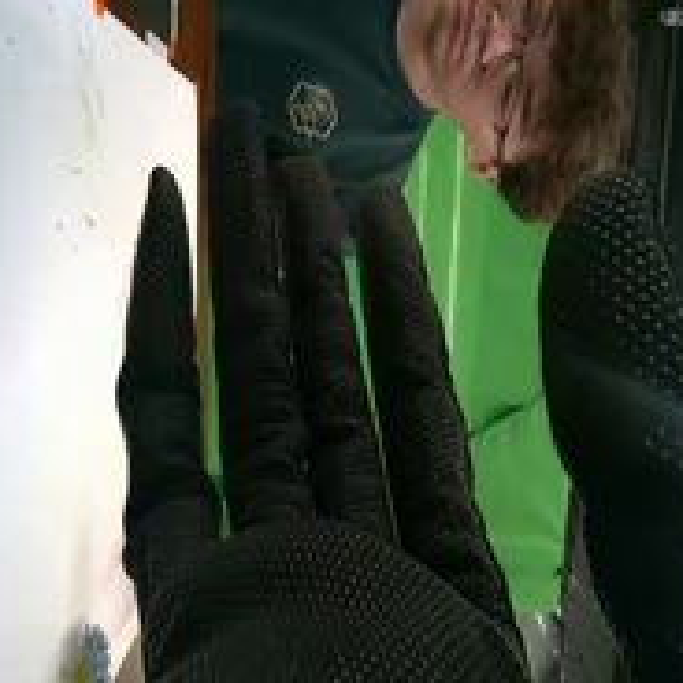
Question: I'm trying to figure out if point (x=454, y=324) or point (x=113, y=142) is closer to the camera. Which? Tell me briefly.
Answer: Comparing how far point (x=454, y=324) and point (x=113, y=142) are from the camera, the nearer is point (x=113, y=142).

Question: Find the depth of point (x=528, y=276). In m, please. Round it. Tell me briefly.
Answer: In this image, the depth of point (x=528, y=276) is roughly 1.47 m.

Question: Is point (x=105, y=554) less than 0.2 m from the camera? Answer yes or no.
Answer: no

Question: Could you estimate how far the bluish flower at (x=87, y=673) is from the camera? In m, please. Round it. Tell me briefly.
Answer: From where the picture was taken, the bluish flower at (x=87, y=673) is about 0.27 m away.

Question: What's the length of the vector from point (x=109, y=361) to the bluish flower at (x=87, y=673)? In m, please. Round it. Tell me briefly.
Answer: Taking depth into account, point (x=109, y=361) and the bluish flower at (x=87, y=673) are 0.12 m apart.

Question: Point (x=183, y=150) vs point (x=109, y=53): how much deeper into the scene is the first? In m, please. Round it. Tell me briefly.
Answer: Relative to point (x=109, y=53), point (x=183, y=150) is further back by 0.14 m.

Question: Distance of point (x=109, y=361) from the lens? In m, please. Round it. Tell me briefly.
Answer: From where the picture was taken, point (x=109, y=361) is about 0.31 m away.

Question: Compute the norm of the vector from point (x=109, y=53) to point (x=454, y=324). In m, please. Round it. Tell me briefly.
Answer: In the real scene, point (x=109, y=53) and point (x=454, y=324) are separated by 1.32 m, point to point.

